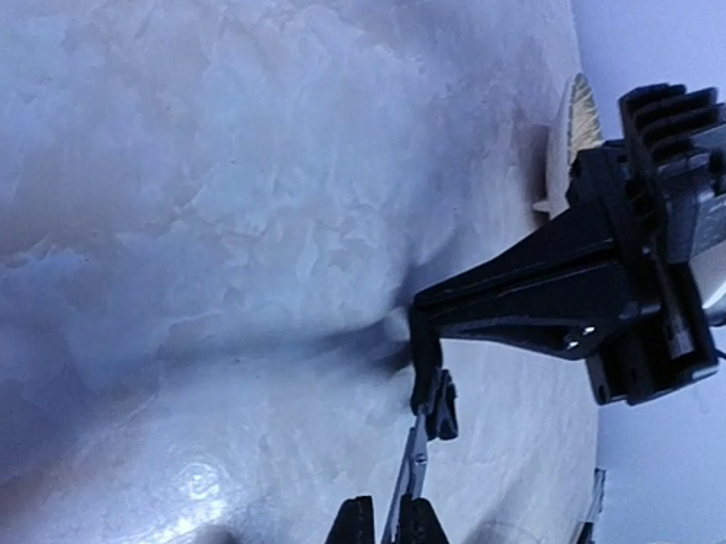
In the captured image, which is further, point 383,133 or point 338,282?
point 383,133

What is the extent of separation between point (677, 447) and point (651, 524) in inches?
5.74

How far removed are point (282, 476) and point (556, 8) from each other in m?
0.505

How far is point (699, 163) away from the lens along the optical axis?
0.098 meters

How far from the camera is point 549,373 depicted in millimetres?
377

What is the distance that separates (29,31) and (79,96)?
18 mm

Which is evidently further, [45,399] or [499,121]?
[499,121]

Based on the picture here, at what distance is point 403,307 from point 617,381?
9.4cm

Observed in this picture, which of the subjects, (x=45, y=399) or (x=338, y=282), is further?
(x=338, y=282)

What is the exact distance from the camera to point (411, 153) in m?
0.204

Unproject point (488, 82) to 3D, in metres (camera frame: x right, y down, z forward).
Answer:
(0.072, -0.110, 0.277)

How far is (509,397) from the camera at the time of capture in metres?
0.302

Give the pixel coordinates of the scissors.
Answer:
(437, 405)

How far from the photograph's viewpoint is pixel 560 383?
1.360ft

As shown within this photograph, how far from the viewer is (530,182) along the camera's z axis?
1.106 ft

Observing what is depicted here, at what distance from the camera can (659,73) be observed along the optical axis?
55.1 centimetres

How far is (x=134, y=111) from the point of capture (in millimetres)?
105

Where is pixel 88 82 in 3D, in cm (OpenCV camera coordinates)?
(-5.9, -4.0, 9.4)
